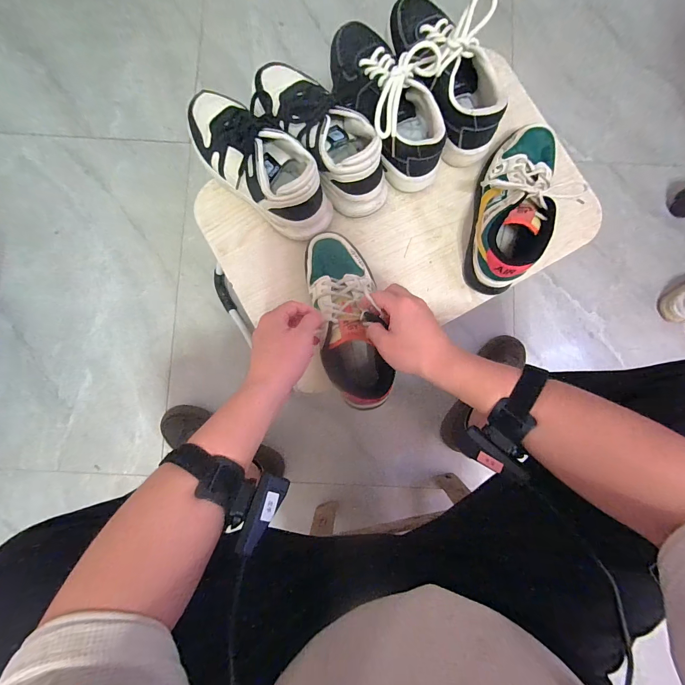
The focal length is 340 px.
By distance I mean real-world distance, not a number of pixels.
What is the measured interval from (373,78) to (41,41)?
3.363 feet

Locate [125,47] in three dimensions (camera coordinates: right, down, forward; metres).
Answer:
(-0.574, -0.782, 0.891)

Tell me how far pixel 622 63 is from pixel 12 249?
167.0cm

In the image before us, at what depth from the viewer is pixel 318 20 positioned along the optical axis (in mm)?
886

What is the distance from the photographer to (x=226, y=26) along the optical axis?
0.876 metres

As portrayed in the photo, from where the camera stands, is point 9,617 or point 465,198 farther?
point 465,198

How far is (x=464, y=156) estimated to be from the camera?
1.786 ft

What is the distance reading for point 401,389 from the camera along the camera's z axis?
2.652 ft

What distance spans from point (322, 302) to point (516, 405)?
275 mm

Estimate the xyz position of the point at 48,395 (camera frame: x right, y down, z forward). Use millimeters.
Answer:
(-691, 125, 790)

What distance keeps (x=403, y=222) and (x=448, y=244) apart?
8.4 cm

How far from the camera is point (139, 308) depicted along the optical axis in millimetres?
805

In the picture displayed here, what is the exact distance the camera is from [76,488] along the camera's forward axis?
0.779m

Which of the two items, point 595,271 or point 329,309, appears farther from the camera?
point 595,271

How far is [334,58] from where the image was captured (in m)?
0.534

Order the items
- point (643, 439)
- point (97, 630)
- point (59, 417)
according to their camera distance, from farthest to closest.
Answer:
point (59, 417)
point (643, 439)
point (97, 630)

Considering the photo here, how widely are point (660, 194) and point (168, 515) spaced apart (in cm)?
125.9

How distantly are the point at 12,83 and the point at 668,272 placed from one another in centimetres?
176.4

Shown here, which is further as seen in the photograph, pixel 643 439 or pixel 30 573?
pixel 30 573

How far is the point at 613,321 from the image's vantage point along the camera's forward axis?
83.4cm

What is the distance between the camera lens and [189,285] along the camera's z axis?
81.4cm

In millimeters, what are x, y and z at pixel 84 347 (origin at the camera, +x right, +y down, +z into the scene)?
(-610, 13, 796)

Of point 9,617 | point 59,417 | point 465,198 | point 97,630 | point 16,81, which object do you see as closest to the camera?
point 97,630
